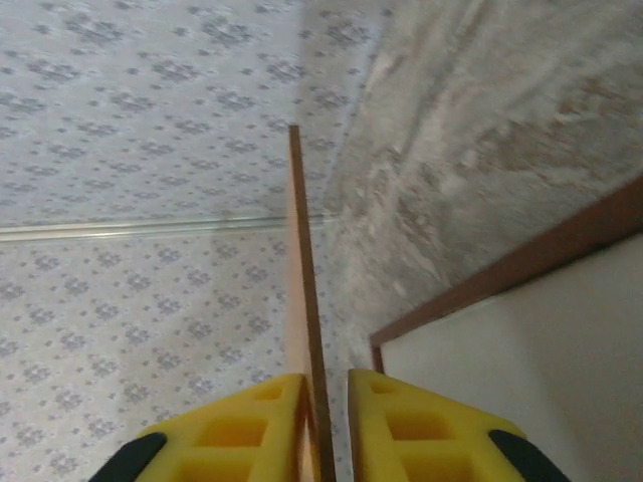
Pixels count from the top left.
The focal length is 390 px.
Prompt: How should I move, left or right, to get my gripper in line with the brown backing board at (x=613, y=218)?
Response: Right.

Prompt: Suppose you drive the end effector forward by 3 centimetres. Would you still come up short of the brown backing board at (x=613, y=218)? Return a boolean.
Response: True

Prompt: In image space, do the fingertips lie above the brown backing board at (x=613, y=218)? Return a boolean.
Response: False.

